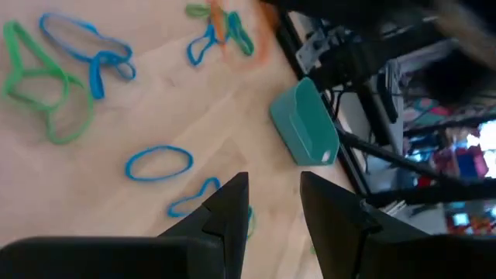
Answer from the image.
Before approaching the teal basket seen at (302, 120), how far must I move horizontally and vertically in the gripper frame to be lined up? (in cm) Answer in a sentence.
Aligning the claw with the teal basket seen at (302, 120) in gripper coordinates takes 9.5 centimetres right and 7.8 centimetres down.
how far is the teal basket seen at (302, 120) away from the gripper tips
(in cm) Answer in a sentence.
The distance separating the teal basket seen at (302, 120) from the fingertips is 41.9 centimetres.
